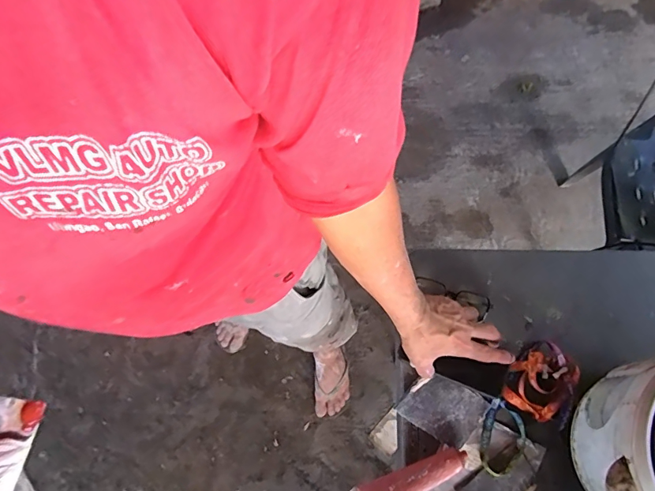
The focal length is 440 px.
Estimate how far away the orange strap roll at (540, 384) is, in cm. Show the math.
Opposite edges: (552, 342), (525, 413)
True span ≈ 11.7 cm
Apparent span = √((552 − 525)² + (413 − 342)²) = 76 px
Depth = focal length × true span ÷ apparent span = 440 × 11.7 ÷ 76 = 67.7 cm
